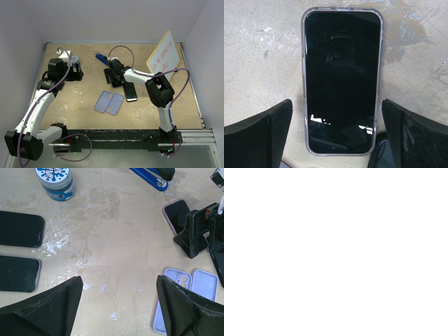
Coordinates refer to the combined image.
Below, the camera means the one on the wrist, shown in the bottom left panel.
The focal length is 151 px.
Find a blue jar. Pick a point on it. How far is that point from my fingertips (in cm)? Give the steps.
Where the fingertips would meet: at (119, 279), depth ≈ 14.8 cm
Blue jar: at (55, 181), depth ≈ 27.7 cm
Forward = object depth − fingertip depth = 27.7 − 14.8 = 12.9 cm
Right of the fingertips ≈ -12.7 cm
Down from the fingertips ≈ -15.7 cm
Straight-line distance = √(forward² + right² + down²) = √(12.9² + (-12.7)² + (-15.7)²) = 24.0 cm
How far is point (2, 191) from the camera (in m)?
0.319
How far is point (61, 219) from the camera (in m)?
0.338
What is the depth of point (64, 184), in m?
0.291
